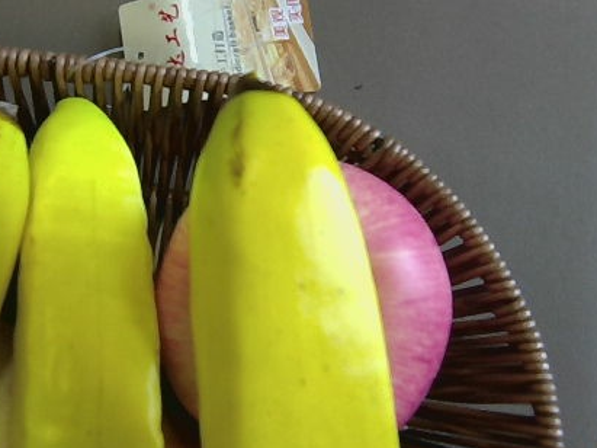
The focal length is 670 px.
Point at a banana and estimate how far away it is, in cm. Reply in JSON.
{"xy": [299, 437], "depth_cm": 10.3}
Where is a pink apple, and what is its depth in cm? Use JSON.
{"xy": [410, 272], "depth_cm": 16.6}
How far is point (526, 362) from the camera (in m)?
0.20
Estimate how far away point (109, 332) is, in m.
0.15
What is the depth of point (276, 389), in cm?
10.5
